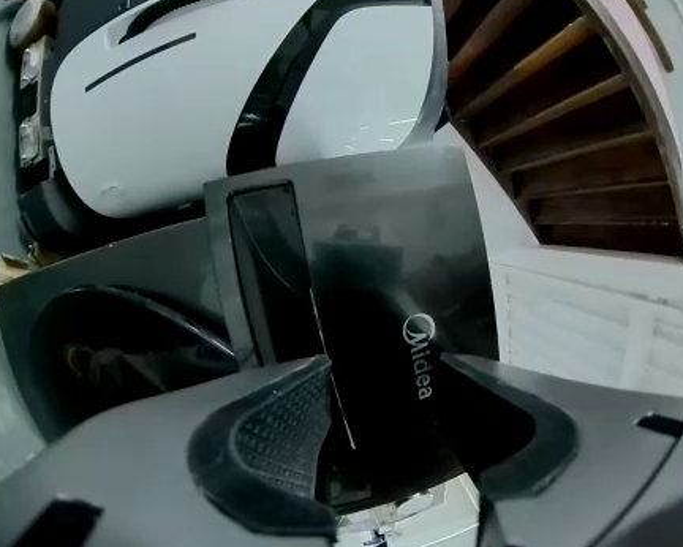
Is it more than 100 mm from the camera to the big white-and-black machine seen at (245,70)? Answer in JSON. -> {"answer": true}
depth of the spot at pixel (457,67) relative to the spot at pixel (241,54), how much more
(in mm) Answer in JSON. -> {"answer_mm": 740}
Pick the nearer of the spot at pixel (533,359) and the spot at pixel (188,120). Answer in JSON. -> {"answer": "spot at pixel (188,120)"}
Checking: how far is the spot at pixel (497,282) from my camera right now? (in mm) Answer in JSON. -> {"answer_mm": 2487}
Quick one: depth of the spot at pixel (533,157)? (in mm) Answer in JSON. -> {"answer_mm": 1099}
How far is the spot at pixel (533,359) located from the big white-and-black machine seen at (245,70)? (in mm) Answer in JSON. -> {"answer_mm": 3177}
